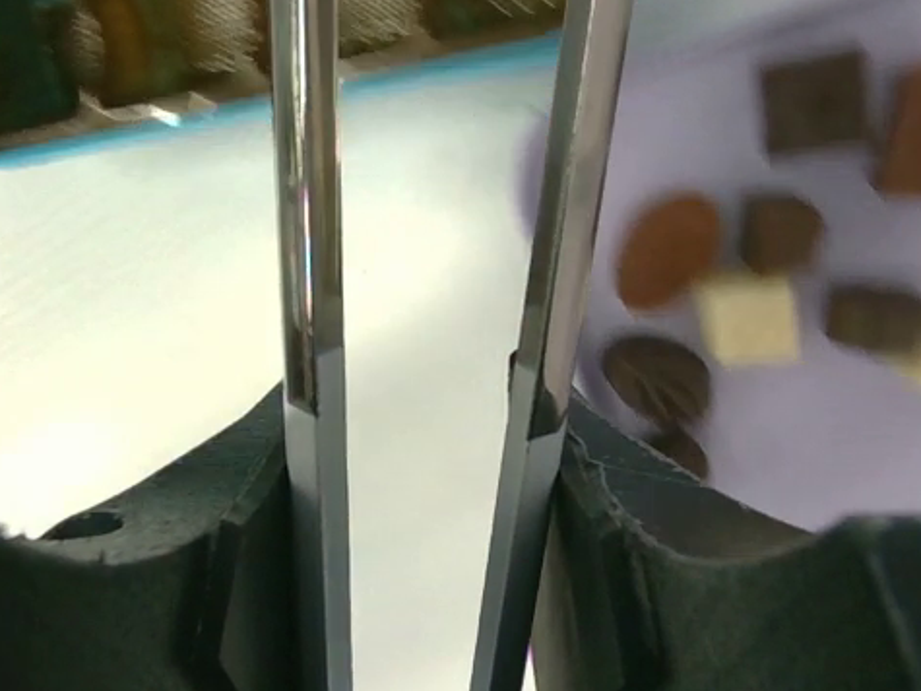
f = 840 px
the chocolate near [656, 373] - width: 24 millimetres.
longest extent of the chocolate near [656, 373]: 34 millimetres.
